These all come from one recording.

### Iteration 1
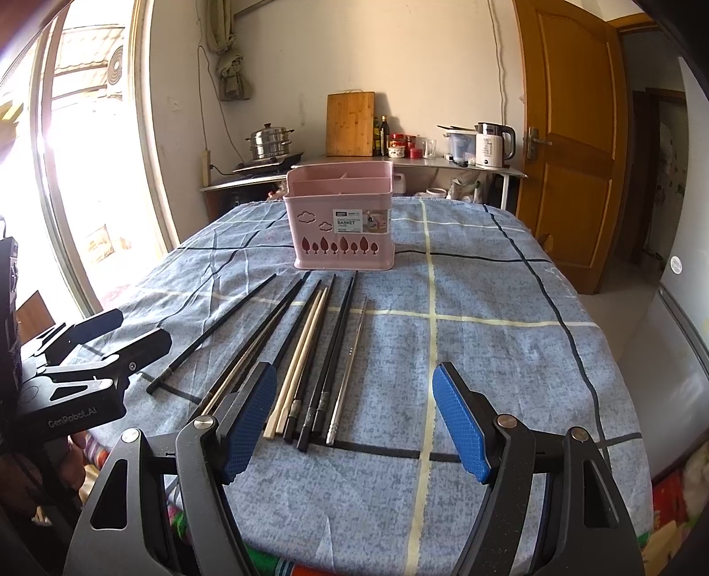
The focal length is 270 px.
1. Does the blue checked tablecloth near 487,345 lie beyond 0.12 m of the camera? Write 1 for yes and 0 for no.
1

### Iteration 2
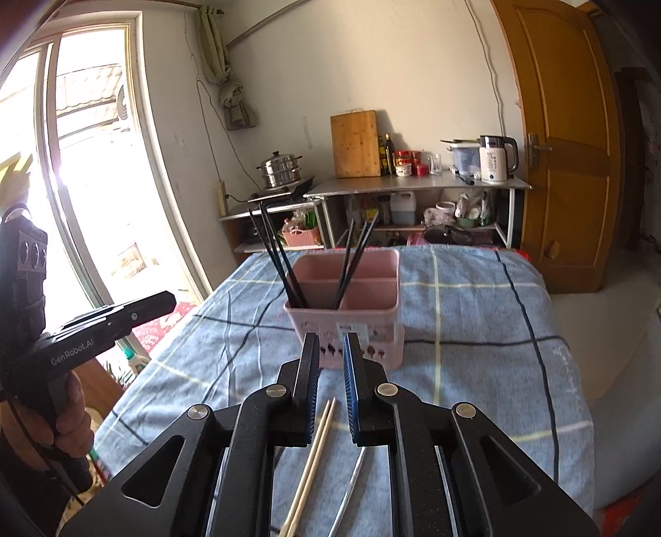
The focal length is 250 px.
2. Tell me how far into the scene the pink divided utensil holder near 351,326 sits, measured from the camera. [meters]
0.309 m
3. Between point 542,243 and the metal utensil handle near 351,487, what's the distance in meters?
1.565 m
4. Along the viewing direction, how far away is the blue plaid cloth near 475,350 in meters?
0.317 m
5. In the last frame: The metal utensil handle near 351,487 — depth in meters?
0.202 m

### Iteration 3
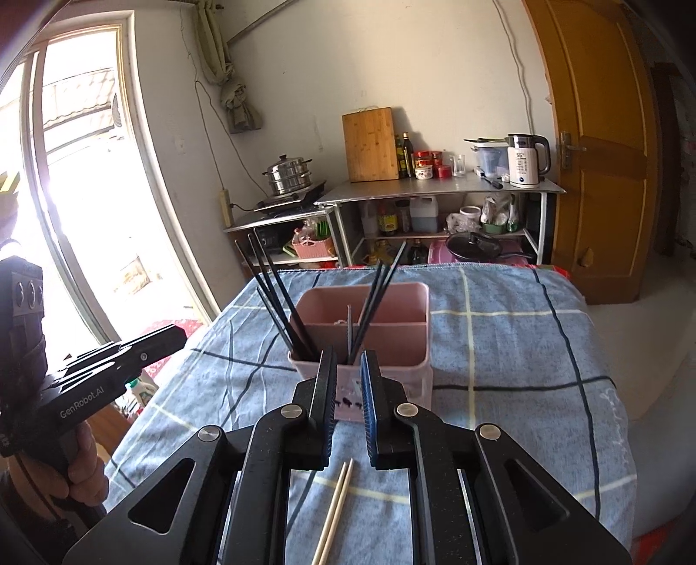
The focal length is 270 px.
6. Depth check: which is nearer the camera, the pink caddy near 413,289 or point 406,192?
the pink caddy near 413,289
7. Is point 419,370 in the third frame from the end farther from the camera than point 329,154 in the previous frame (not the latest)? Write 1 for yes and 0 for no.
0
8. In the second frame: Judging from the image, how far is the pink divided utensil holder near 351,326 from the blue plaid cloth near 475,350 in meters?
0.193 m

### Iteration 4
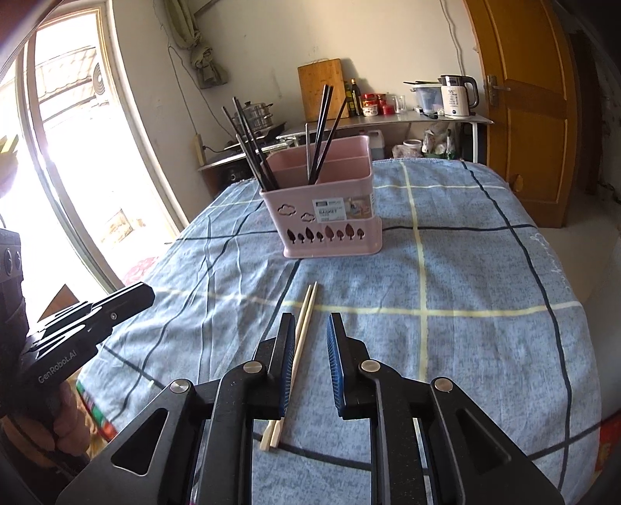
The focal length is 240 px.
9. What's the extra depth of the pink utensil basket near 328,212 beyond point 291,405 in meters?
0.107 m

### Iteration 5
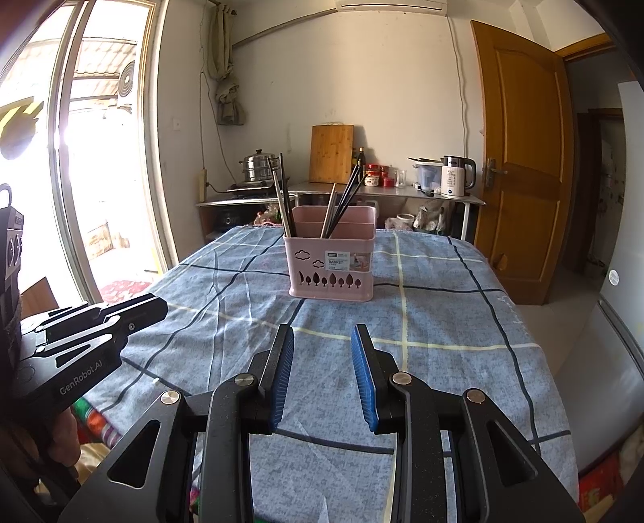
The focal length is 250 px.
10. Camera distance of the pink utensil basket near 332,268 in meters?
0.403 m
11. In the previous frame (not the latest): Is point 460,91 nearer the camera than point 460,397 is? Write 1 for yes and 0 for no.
0
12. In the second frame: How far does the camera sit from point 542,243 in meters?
1.083 m
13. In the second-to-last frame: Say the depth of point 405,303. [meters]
0.241 m
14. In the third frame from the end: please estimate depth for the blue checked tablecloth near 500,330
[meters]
0.367 m
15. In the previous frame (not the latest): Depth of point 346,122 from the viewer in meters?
1.220 m
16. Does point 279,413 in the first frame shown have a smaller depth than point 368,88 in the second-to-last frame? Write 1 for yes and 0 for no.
1
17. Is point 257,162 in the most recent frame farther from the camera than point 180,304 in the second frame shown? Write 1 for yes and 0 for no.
0
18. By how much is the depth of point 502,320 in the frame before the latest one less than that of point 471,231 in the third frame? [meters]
1.162 m
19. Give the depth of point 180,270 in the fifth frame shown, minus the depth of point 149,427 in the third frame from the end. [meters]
0.211 m
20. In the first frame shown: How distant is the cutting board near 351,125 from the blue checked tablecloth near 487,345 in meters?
1.663 m
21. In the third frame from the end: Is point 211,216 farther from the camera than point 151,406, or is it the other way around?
point 211,216
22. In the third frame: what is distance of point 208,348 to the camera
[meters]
0.496 m
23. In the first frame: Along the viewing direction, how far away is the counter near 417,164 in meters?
1.207 m
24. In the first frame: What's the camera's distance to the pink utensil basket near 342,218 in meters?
0.350 m
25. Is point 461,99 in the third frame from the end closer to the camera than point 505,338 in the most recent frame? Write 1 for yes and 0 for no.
0
